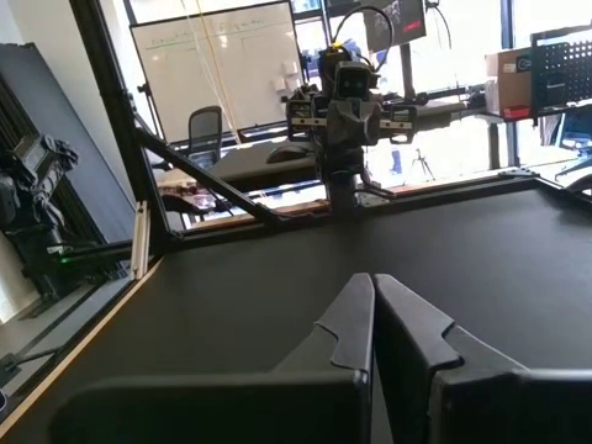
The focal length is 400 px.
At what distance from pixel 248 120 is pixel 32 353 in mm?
2201

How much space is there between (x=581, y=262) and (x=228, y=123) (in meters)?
3.244

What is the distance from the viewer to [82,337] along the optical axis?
545mm

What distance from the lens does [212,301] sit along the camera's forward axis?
1.837ft

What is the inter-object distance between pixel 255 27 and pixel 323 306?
329.8cm

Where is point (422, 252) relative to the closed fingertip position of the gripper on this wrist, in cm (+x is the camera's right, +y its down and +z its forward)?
(15.9, 2.5, 45.3)

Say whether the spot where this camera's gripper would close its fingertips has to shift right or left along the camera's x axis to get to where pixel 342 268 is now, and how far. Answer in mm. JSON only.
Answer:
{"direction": "right", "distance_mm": 44}

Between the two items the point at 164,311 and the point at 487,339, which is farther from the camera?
the point at 164,311

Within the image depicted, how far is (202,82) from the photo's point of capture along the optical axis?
132.98 inches

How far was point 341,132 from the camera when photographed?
54.9 centimetres

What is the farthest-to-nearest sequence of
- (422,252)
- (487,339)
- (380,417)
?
(422,252)
(487,339)
(380,417)

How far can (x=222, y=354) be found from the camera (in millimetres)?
436

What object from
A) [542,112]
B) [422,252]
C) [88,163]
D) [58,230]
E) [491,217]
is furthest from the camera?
[88,163]

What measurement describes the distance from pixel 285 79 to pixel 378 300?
3.518 m

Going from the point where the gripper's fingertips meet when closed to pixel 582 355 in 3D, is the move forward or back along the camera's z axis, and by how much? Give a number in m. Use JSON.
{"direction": "forward", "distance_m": 0.199}

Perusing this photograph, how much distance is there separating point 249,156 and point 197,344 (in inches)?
40.41

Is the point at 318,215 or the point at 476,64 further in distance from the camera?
the point at 476,64

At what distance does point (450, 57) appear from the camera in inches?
126.99

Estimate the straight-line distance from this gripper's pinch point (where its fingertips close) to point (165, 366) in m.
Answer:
0.392

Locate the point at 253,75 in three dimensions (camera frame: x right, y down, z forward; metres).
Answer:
(-0.343, -1.213, 3.372)

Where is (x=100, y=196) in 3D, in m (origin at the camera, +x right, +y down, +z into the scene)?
(-1.542, -0.202, 3.366)

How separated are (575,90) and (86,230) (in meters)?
3.433

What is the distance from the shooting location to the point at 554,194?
25.64 inches

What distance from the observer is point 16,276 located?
312.4cm

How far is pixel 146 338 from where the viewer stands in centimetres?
50.7

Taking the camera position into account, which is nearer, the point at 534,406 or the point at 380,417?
the point at 534,406

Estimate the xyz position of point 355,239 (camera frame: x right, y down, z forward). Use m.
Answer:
(0.101, 0.030, 0.662)
